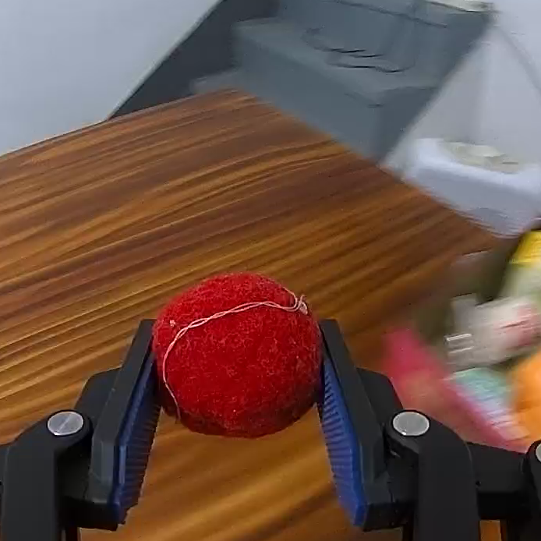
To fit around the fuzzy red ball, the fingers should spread 35 mm.
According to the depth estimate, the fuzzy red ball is 94 mm from the camera.
